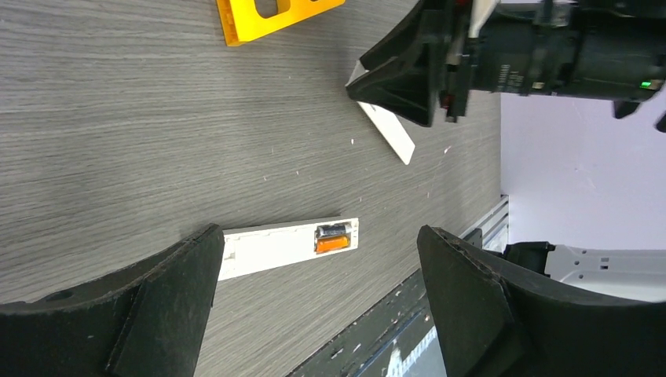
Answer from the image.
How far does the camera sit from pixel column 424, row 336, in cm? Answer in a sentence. Pixel column 424, row 336 lies at roughly 49.1 cm from the camera.
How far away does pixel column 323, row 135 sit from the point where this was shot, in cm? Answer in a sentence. The distance from the camera to pixel column 323, row 135 is 31.2 cm.
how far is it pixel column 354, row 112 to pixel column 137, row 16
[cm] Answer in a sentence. A straight line from pixel column 354, row 112 to pixel column 137, row 16 would be 20.4 cm long.
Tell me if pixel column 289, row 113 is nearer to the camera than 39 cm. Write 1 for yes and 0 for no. 1
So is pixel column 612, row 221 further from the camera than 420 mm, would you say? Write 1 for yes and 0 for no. 1
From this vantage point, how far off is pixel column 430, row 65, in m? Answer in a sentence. The depth of pixel column 430, row 65 is 0.221 m.
